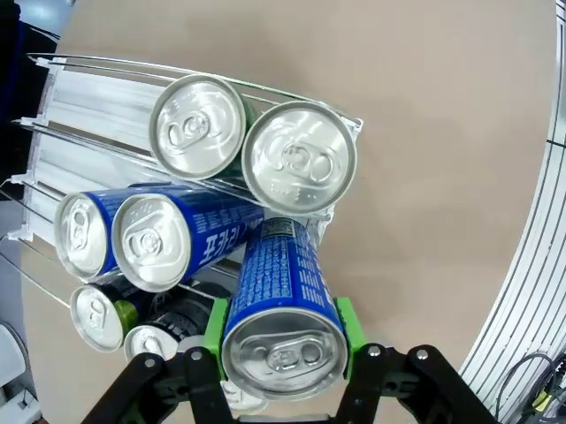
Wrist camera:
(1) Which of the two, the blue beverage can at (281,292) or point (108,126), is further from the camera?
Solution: Point (108,126).
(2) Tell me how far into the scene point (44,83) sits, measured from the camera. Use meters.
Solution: 0.297m.
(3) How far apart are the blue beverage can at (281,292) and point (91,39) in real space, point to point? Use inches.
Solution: 14.7in.
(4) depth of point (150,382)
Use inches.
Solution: 3.5in.
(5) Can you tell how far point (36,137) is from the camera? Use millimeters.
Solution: 308mm.
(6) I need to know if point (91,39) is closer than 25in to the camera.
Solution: Yes.
